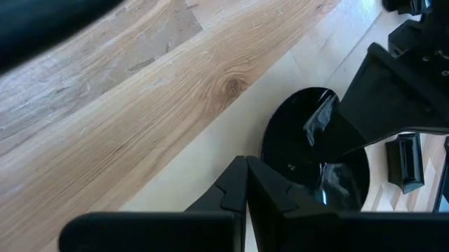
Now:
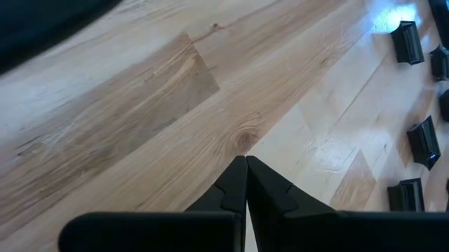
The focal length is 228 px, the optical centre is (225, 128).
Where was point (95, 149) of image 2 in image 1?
[63, 87]
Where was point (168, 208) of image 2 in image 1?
[152, 153]
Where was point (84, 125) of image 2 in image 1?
[48, 60]
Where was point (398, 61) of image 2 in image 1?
[401, 12]
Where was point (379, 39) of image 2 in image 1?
out of view
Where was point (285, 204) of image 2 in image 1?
on the gripper
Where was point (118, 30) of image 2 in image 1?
out of view
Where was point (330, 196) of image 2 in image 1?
hidden
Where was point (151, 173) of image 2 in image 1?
[129, 115]
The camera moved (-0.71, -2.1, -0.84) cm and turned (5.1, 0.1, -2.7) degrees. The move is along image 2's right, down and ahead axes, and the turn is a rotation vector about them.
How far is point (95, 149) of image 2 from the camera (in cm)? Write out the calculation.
Match in image 1: (63, 87)
Lens distortion: small
Without the rotation = (63, 87) rotated by (-5.1, -0.1, 2.7) degrees = (66, 100)
Shift in y = 100 - 149 = -49 px
Pixels from centre = 100 - 128 = -28 px
Depth = (focal length * move down - pixels from centre * move ahead) / shift = (228 * (-2.1) - (-28) * (-0.84)) / (-49) = (-478.8 - 23.52) / (-49) = -502.32 / (-49) = 10.3 cm
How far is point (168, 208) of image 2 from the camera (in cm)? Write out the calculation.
Match in image 1: (152, 153)
Lens distortion: small
Without the rotation = (152, 153) rotated by (-5.1, -0.1, 2.7) degrees = (149, 170)
Shift in y = 170 - 208 = -38 px
Pixels from centre = 170 - 128 = 42 px
Depth = (focal length * move down - pixels from centre * move ahead) / shift = (228 * (-2.1) - 42 * (-0.84)) / (-38) = (-478.8 - (-35.28)) / (-38) = -443.52 / (-38) = 11.7 cm
